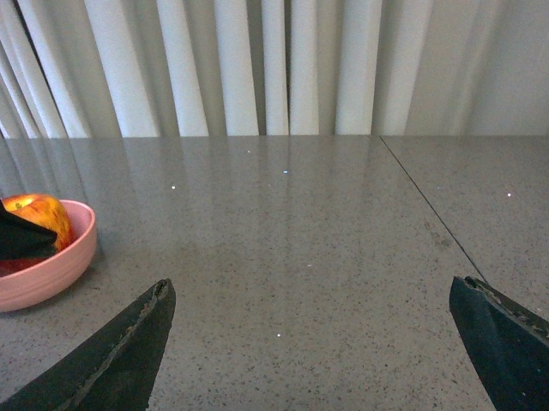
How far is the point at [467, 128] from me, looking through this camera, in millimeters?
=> 740 mm
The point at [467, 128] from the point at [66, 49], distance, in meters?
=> 0.84 m
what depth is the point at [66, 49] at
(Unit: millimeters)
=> 657 mm
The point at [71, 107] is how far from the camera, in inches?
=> 28 in
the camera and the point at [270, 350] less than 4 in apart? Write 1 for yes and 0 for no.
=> 0
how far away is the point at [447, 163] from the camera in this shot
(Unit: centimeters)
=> 57 cm
